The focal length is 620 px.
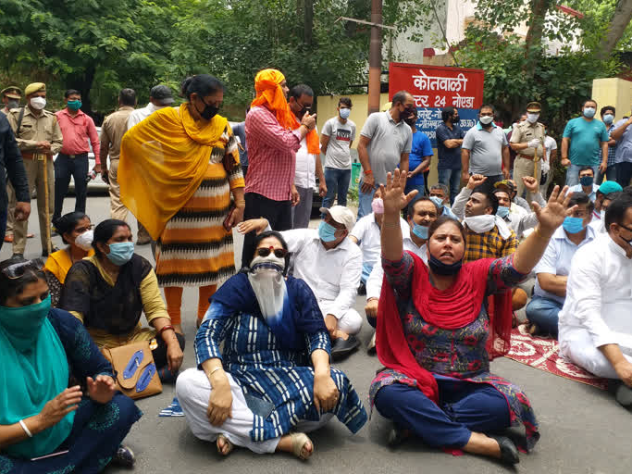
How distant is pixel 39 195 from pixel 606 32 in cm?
1354

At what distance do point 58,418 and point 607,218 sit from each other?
3.65m

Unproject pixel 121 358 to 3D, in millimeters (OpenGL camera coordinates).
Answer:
(-1165, -730, -3755)

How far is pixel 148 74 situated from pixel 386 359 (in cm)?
1739

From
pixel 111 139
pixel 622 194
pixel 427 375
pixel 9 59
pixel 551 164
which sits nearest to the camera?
pixel 427 375

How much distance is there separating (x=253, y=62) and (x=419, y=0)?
6405 mm

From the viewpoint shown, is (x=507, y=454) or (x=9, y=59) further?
(x=9, y=59)

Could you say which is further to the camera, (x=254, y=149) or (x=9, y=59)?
(x=9, y=59)

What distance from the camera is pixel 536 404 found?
393 cm

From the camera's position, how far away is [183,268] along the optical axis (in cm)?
475

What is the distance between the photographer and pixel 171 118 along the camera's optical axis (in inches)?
178

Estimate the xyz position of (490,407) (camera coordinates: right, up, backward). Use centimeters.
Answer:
(90, -88, -320)

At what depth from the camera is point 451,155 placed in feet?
32.1

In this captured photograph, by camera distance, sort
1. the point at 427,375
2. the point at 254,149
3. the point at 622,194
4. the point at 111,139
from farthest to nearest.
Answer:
the point at 111,139 > the point at 254,149 > the point at 622,194 > the point at 427,375

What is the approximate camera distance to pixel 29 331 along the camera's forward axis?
8.62ft

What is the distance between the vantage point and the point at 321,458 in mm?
3172

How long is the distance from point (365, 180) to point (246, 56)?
14.1 metres

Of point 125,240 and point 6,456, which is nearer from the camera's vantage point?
point 6,456

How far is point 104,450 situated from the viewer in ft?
9.47

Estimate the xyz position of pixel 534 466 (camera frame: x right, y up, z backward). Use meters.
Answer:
(1.11, -1.16, -3.14)

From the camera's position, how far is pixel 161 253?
4.74 meters

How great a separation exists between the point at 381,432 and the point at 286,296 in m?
0.93

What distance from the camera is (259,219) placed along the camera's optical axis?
4621mm
